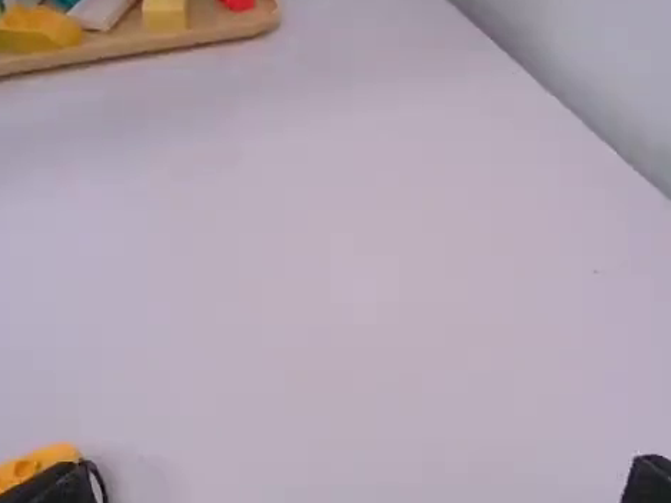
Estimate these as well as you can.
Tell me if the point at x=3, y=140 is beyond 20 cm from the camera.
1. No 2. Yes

2.

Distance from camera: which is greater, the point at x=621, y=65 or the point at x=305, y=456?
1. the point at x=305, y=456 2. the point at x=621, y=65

2.

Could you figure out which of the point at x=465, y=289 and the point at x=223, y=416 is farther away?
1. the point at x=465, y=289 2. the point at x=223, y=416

1.

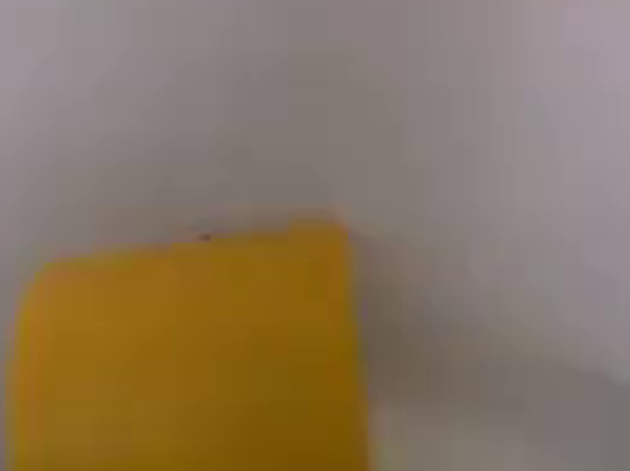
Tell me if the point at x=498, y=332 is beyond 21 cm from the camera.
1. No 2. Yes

1.

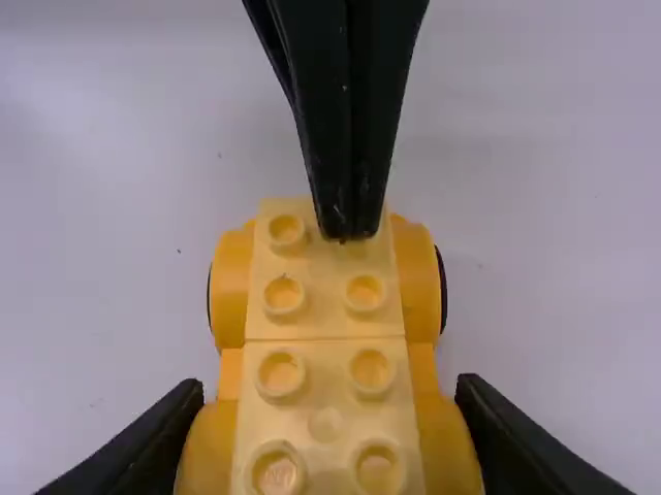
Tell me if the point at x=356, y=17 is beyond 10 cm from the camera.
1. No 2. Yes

1.

